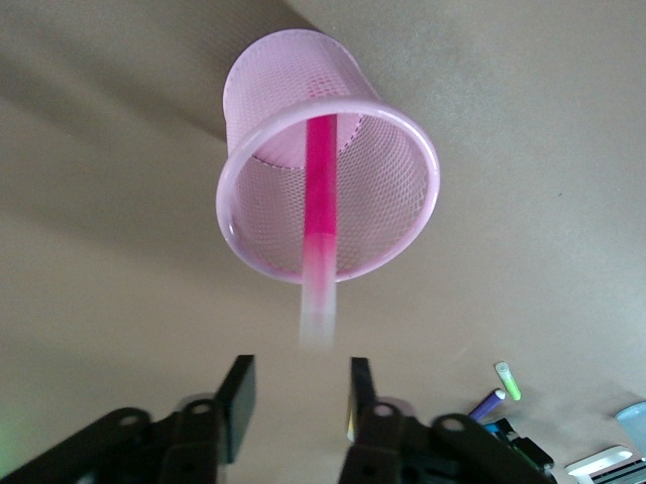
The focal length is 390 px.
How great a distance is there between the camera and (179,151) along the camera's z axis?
0.23 metres

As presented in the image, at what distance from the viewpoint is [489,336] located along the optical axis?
1.533ft

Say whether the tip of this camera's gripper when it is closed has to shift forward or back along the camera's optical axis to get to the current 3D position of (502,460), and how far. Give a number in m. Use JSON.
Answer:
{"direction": "back", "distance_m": 0.070}

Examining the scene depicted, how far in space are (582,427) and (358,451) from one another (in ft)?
3.33

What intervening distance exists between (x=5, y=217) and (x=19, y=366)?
166 millimetres

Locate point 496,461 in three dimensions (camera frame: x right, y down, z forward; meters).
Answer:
(0.041, 0.052, 0.093)

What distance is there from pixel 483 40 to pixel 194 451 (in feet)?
0.78

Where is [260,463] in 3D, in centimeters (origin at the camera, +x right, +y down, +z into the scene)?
(-10.1, 33.6, 60.1)

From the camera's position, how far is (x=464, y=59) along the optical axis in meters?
0.22

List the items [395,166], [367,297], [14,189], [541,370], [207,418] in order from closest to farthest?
[207,418]
[395,166]
[14,189]
[367,297]
[541,370]

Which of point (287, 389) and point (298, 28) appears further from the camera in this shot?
point (287, 389)

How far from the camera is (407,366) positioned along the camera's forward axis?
1.562ft

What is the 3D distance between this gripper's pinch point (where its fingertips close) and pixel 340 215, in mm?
94

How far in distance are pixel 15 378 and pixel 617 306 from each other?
0.65m

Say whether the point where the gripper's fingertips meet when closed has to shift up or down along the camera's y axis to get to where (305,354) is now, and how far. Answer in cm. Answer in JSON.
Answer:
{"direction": "down", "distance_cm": 5.1}

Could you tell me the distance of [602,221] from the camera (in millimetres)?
356

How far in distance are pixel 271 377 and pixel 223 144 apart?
28.3 cm

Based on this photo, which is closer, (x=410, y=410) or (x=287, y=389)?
(x=287, y=389)

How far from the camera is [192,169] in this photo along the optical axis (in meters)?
0.23

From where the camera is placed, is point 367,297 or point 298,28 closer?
point 298,28

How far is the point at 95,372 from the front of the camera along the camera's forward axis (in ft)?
1.16

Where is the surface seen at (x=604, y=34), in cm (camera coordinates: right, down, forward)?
(16.5, -12.5, 23.0)

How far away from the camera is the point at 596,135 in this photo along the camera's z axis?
283 millimetres

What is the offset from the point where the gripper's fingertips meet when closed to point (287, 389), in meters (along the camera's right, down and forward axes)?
(-0.035, 0.104, 0.289)

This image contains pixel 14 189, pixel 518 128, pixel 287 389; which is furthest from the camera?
pixel 287 389

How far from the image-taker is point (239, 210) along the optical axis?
0.559 feet

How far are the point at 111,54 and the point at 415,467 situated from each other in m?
0.21
